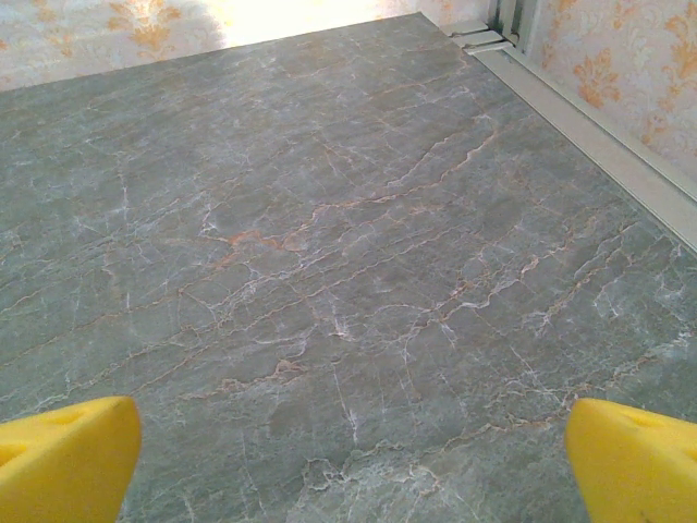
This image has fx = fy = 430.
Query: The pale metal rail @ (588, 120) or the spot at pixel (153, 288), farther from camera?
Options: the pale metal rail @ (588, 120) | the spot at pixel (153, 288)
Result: the pale metal rail @ (588, 120)
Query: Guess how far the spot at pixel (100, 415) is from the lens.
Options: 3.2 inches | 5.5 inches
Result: 3.2 inches
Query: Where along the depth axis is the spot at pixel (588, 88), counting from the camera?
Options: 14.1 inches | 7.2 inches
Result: 14.1 inches
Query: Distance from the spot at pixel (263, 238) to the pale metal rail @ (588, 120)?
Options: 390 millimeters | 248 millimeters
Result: 248 millimeters
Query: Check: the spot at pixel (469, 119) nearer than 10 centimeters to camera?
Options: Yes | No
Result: No
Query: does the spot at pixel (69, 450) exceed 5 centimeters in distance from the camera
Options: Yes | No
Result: Yes
